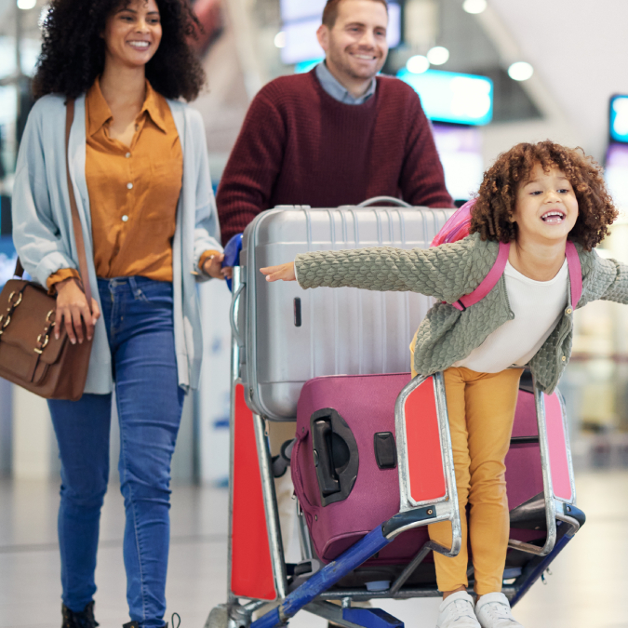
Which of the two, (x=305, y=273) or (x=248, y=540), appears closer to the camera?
(x=305, y=273)

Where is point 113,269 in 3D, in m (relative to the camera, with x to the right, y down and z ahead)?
(-0.53, -0.12, 3.75)

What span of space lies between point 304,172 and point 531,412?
107 centimetres

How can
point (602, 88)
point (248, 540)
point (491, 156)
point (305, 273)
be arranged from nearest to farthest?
point (305, 273)
point (248, 540)
point (602, 88)
point (491, 156)

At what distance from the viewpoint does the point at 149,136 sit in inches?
151

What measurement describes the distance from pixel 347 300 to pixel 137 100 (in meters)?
0.93

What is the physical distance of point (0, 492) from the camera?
12.1 metres

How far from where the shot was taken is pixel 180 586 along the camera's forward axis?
571 centimetres

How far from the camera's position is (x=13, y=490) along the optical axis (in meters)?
12.4

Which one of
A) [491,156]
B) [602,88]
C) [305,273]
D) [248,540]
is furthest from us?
[491,156]

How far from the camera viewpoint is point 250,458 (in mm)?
3675

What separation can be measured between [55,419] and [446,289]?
126 cm

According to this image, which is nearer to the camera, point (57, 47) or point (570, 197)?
point (570, 197)

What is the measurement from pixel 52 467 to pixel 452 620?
470 inches

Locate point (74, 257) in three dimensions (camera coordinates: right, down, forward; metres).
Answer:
(-0.63, -0.15, 3.73)

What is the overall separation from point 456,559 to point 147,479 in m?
0.91

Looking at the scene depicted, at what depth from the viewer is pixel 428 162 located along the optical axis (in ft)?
13.5

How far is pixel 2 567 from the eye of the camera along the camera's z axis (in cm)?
649

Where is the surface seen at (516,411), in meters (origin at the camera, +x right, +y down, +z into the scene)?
(0.49, 0.23, 3.34)

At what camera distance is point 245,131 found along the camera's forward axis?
3985 millimetres

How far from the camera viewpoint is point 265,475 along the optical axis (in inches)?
140

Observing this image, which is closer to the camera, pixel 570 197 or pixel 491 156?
pixel 570 197

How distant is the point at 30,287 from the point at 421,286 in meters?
1.21
